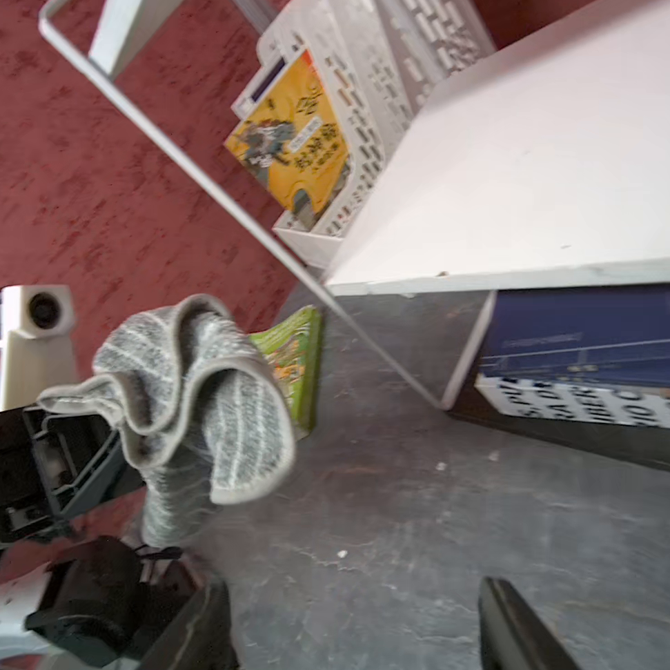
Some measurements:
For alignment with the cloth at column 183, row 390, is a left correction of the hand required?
Yes

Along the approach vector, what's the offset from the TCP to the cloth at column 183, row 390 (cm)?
Estimated 13.2 cm.

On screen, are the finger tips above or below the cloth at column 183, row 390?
The finger tips appear below the cloth at column 183, row 390 in the photo.

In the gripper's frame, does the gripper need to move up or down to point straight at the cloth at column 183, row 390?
Shift down.

